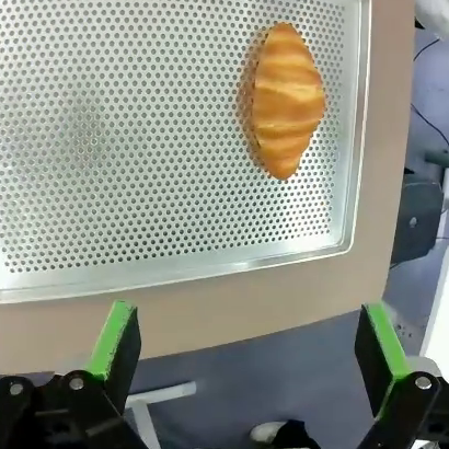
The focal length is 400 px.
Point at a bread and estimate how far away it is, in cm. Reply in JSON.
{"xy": [287, 111], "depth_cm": 34.1}
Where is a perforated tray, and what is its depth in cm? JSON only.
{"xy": [112, 176], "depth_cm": 33.8}
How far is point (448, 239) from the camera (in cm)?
193.4
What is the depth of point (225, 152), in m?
0.376
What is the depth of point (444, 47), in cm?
164.2
